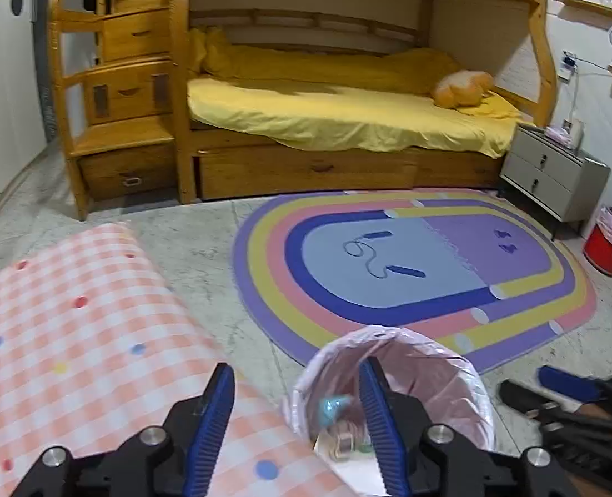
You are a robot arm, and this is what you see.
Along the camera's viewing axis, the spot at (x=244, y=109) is 4 ft out.
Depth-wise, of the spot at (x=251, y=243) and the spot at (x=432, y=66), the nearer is the spot at (x=251, y=243).
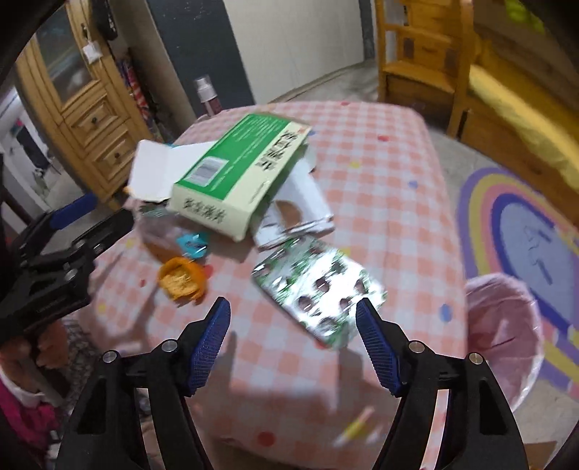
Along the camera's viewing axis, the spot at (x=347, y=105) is 1 ft out.
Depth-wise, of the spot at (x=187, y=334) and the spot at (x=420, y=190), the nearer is the spot at (x=187, y=334).
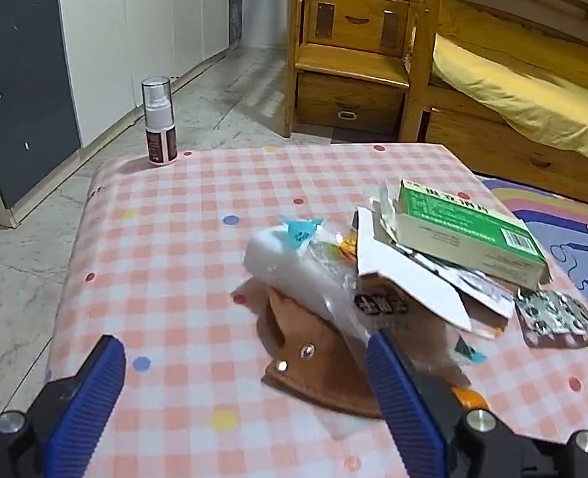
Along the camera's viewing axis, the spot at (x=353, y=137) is 5 ft out.
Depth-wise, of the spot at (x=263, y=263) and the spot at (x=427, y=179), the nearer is the spot at (x=263, y=263).
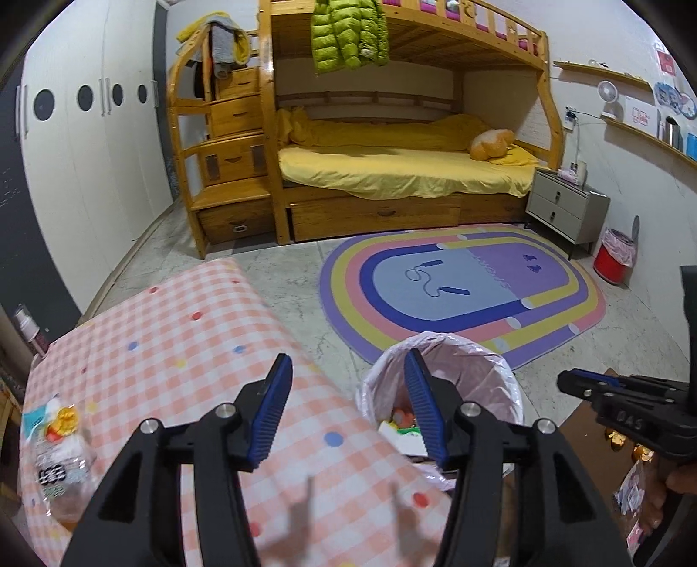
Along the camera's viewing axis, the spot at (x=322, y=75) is 6 ft out.
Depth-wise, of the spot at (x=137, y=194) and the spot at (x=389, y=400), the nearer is the spot at (x=389, y=400).
